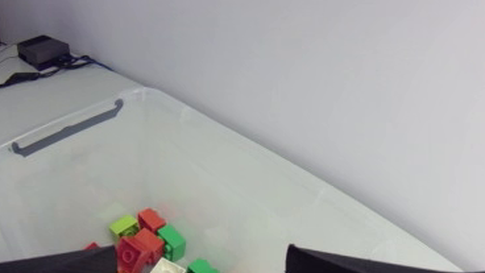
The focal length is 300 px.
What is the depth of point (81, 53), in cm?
87.2
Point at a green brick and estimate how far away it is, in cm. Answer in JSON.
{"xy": [174, 243], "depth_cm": 33.3}
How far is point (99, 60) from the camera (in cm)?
81.3
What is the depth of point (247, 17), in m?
0.448
